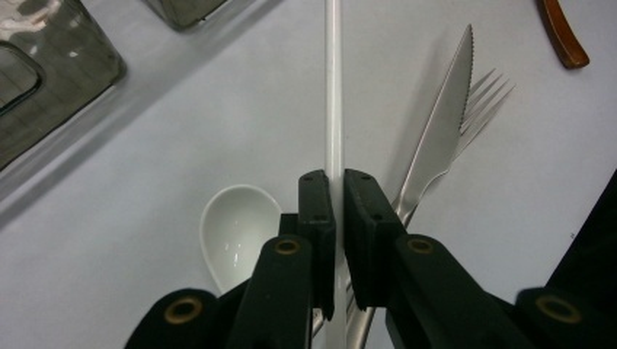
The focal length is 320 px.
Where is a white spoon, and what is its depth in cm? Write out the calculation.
Location: (237, 233)
Endpoints: (208, 270), (261, 189)
Apparent span = sqrt((261 - 208)^2 + (270 - 189)^2) = 97 px
True span ≈ 4.9 cm
Distance from the camera = focal length * true span / apparent span = 320 * 4.9 / 97 = 16.2 cm
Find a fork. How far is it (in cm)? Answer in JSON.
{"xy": [480, 102], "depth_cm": 20.6}
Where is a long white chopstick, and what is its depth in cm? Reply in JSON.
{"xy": [333, 87], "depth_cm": 9.9}
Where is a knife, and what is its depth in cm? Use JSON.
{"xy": [440, 131], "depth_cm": 18.0}
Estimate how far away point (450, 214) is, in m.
0.187
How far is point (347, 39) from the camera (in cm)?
20.6
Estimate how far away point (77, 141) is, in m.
0.171
